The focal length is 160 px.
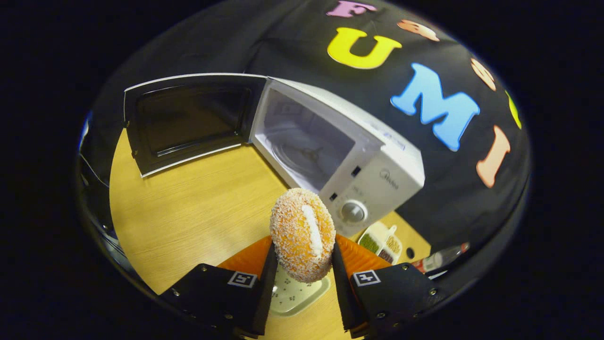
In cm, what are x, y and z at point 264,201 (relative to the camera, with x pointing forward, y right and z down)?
(32.4, -8.6, 7.1)

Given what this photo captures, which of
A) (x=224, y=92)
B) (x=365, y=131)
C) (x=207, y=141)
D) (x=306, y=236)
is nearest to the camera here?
(x=306, y=236)

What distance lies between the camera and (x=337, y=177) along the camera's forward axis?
0.849 ft

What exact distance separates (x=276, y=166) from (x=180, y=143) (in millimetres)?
261

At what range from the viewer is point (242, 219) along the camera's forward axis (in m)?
0.271

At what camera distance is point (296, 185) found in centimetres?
35.0

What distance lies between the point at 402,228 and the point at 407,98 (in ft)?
1.777

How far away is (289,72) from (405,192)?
2.571 ft

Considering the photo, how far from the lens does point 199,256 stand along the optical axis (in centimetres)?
17.8

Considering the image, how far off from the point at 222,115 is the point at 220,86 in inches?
3.75

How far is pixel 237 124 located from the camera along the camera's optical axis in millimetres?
367

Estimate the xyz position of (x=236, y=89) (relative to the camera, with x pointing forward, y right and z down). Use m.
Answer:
(0.272, -0.153, -0.219)

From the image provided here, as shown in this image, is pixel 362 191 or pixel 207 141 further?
pixel 207 141

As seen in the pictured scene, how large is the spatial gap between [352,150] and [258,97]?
0.954 ft

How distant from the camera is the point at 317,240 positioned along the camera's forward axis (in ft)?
0.348

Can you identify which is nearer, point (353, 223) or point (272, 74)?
point (353, 223)

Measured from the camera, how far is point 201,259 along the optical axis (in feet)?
0.577

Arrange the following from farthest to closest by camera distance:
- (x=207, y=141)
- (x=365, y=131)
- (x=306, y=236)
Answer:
(x=207, y=141) > (x=365, y=131) > (x=306, y=236)

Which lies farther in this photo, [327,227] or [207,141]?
[207,141]

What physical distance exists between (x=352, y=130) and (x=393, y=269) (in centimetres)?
20.7

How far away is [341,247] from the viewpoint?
11.0 centimetres

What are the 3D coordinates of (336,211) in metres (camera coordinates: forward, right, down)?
(0.252, 0.058, 0.075)

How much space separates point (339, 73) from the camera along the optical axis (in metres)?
0.493
